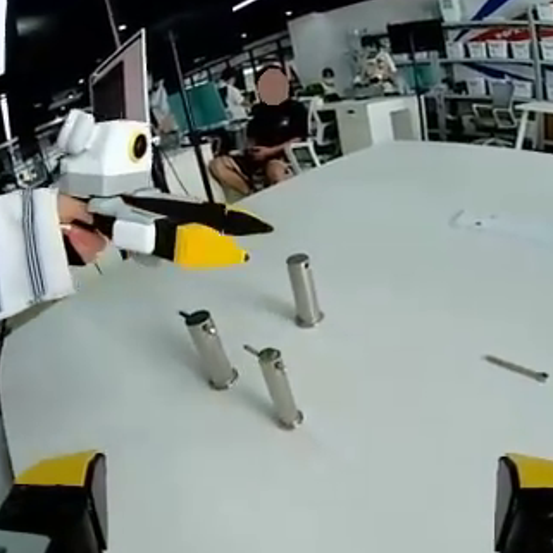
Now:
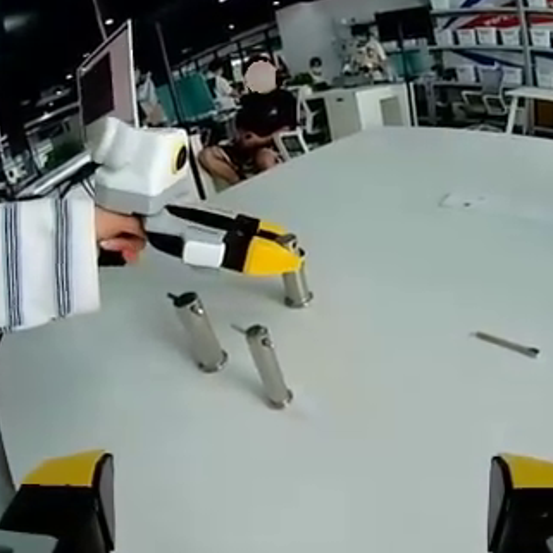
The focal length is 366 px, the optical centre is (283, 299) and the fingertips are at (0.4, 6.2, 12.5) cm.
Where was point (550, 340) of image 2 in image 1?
out of view
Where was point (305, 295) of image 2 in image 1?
[316, 315]
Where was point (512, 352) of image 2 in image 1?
[521, 376]
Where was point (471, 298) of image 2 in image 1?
[480, 321]
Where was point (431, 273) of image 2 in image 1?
[441, 294]
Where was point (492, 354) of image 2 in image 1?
[501, 378]
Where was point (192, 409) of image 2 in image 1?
[199, 426]
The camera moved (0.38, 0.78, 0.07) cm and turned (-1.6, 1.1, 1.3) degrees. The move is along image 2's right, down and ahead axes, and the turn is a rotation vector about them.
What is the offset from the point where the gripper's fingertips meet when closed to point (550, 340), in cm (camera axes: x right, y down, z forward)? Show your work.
Match in image 1: out of view, so can't triangulate
Depth by eye ≈ 22.4 cm
Right of the camera ≈ 20.3 cm
Down from the camera ≈ 3.1 cm
From the fingertips = (right, down, depth) - fingertips = (20.3, 3.1, 22.4) - (0.4, 6.2, 12.5) = (19.9, -3.1, 9.9) cm
Would the fingertips close on that exact spot? no
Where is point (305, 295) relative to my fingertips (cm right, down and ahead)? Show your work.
Match in image 1: (316, 315)
Lens distortion: small
With the camera's turn undone = (316, 315) rotated by (1.6, -1.1, -1.3) degrees = (309, 304)
Parallax in y = 304 - 295 = 9 px, too small to triangulate
Depth by eye ≈ 33.1 cm
Right of the camera = (x - centre x) · depth / focal length = (305 - 283) · 33.1 / 366 = 2.0 cm
Down from the camera = (y - centre y) · depth / focal length = (295 - 299) · 33.1 / 366 = -0.4 cm
From the fingertips = (right, down, depth) - fingertips = (2.0, -0.4, 33.1) - (0.4, 6.2, 12.5) = (1.6, -6.6, 20.6) cm
Would the fingertips close on that exact spot? no
